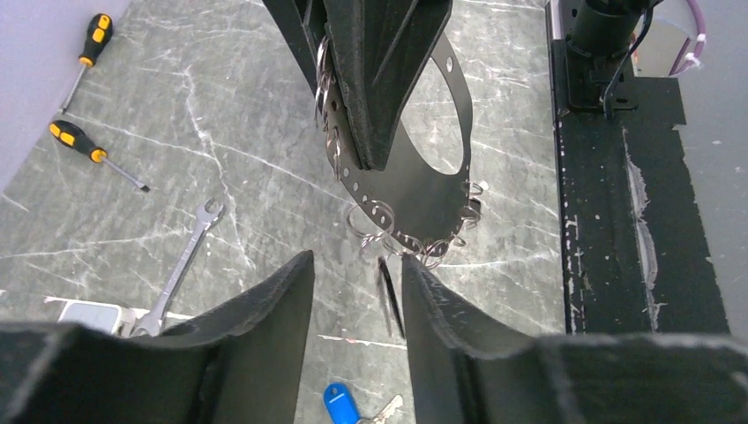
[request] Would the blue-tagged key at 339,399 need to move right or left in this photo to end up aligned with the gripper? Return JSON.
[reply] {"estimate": "right"}
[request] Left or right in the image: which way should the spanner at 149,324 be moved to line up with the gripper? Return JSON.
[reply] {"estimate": "right"}
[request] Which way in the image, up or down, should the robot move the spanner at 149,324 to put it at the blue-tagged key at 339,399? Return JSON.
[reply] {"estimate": "down"}
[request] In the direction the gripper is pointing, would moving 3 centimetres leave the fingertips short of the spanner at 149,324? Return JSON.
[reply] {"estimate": true}
